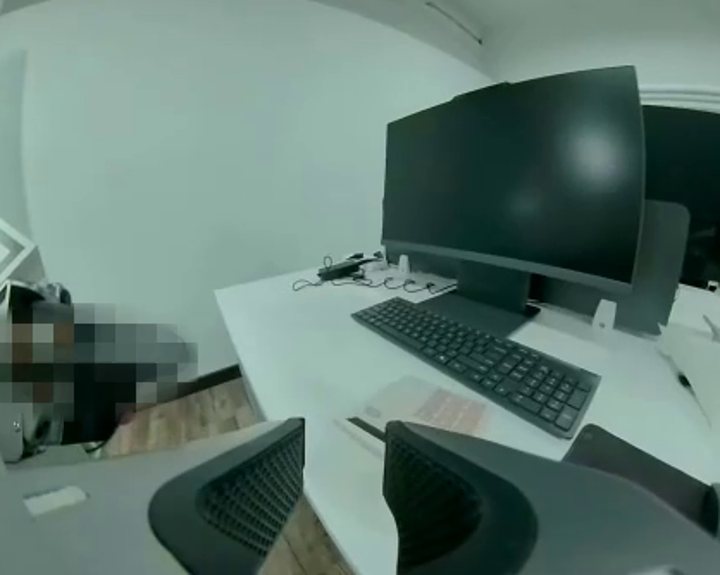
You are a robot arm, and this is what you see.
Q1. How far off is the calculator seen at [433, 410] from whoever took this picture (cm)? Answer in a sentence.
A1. I'd estimate 25.3 centimetres.

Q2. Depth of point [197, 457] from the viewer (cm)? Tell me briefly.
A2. 6.4 centimetres from the camera.

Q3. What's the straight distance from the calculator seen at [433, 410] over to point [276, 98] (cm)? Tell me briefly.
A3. About 170.2 centimetres.

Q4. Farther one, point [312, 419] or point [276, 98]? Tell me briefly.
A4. Point [276, 98].

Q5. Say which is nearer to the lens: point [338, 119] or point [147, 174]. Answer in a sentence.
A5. Point [147, 174] is nearer the lens.

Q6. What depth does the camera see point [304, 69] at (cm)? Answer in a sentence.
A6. It's 133.1 centimetres away.

